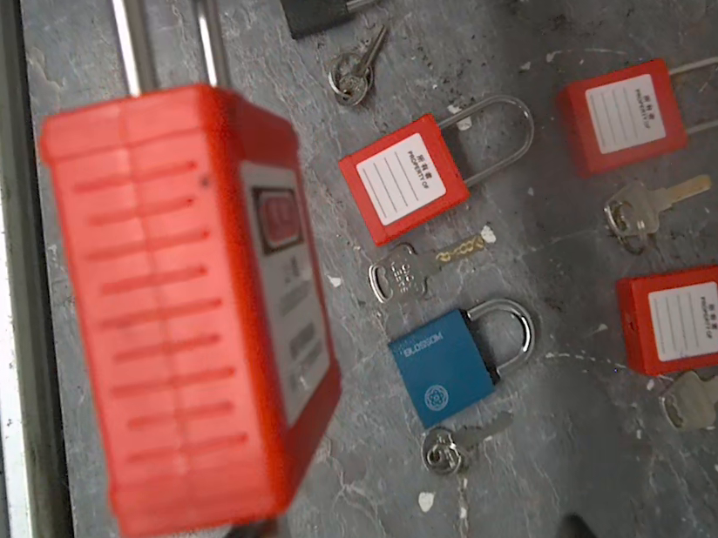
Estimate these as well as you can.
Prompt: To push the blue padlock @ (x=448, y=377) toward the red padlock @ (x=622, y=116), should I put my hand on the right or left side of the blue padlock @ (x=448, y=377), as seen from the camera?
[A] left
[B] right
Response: A

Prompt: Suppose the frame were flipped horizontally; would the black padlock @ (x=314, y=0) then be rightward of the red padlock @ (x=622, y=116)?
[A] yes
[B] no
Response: A

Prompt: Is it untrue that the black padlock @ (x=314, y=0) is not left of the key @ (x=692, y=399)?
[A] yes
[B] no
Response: A

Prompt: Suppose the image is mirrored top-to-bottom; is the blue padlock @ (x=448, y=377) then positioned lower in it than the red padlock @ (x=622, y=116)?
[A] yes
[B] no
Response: B

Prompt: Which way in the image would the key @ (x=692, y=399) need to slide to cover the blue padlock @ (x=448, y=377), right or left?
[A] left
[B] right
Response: A

